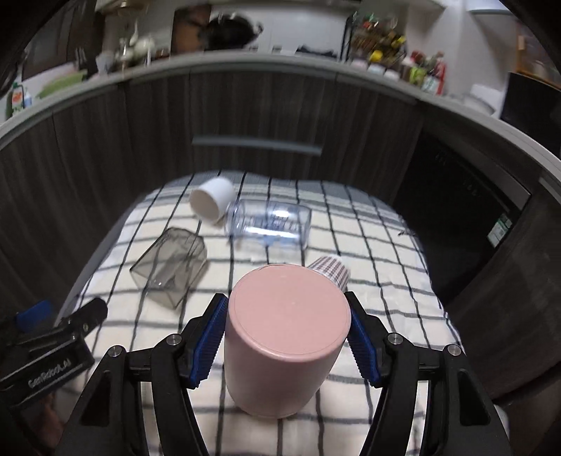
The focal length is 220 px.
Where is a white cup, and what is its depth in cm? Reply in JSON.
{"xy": [209, 200], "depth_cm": 32.6}
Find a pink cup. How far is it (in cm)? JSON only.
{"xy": [289, 317], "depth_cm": 8.9}
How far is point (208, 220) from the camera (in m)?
0.356
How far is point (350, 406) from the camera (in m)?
0.174
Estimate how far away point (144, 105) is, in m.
0.705
